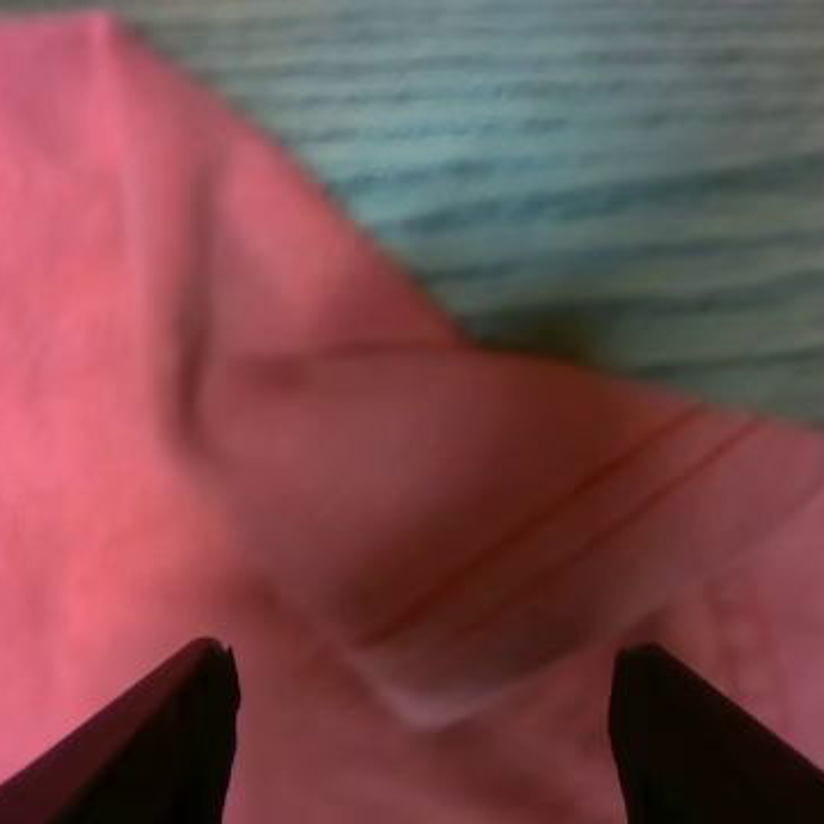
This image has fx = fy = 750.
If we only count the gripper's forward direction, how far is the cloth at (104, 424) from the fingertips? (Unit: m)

0.032 m

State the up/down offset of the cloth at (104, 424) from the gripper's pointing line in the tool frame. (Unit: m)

0.021 m up

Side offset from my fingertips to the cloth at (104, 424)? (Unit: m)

0.050 m to the left

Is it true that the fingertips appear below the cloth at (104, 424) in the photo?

yes

